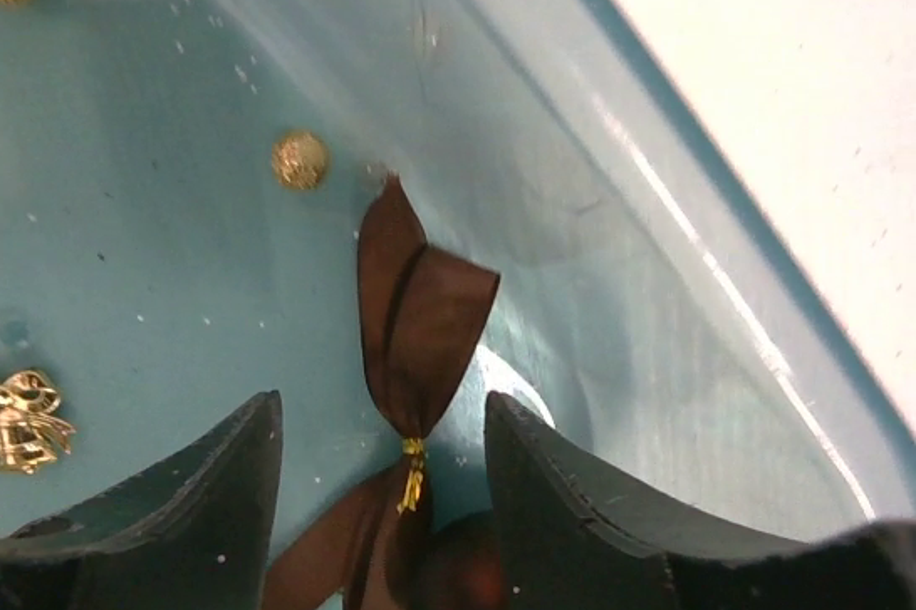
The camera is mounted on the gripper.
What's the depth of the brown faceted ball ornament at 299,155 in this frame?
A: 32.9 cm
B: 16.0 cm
B
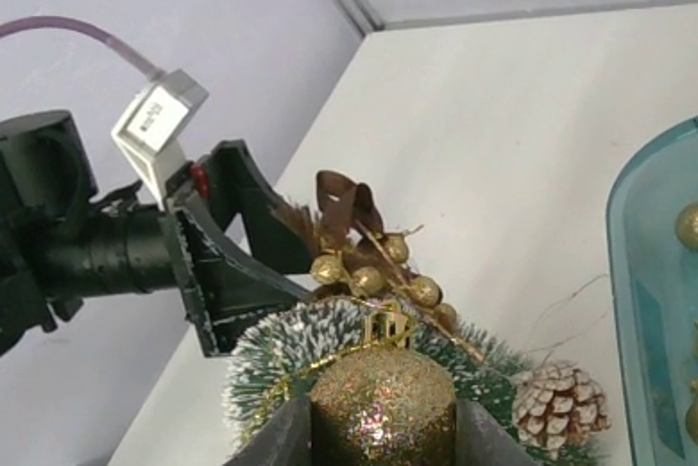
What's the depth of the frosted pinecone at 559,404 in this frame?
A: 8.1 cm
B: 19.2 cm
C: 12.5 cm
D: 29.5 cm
D
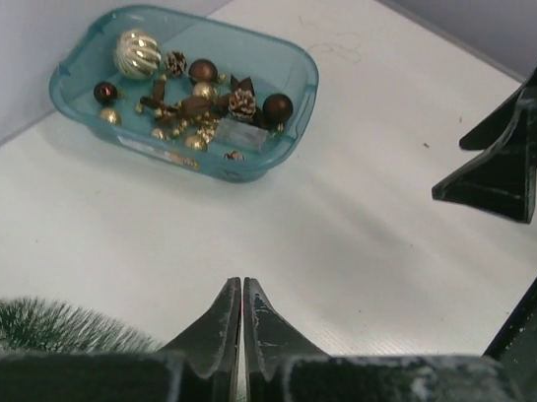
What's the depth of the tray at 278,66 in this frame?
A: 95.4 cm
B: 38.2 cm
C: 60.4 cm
C
